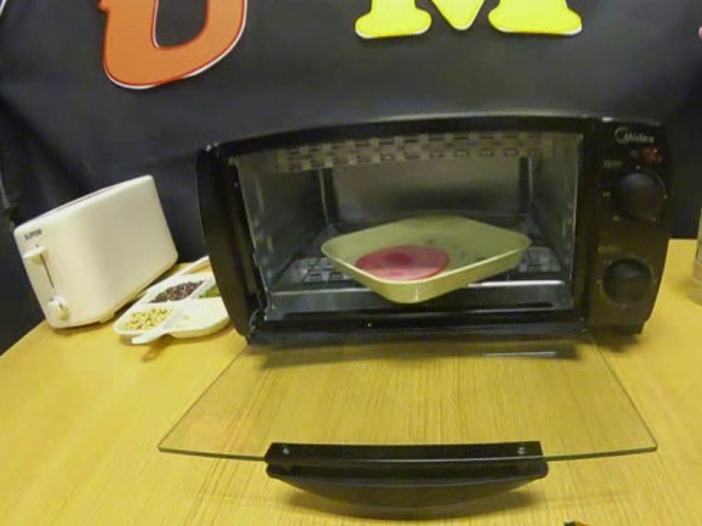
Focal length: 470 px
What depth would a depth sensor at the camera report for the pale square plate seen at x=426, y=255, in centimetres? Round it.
Close to 38 cm.
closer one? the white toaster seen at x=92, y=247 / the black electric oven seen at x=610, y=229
The black electric oven is in front.
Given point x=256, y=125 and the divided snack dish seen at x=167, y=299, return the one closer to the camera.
The divided snack dish seen at x=167, y=299 is the nearer one.
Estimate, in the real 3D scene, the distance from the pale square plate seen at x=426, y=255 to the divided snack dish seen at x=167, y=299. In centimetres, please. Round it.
About 33 cm apart.
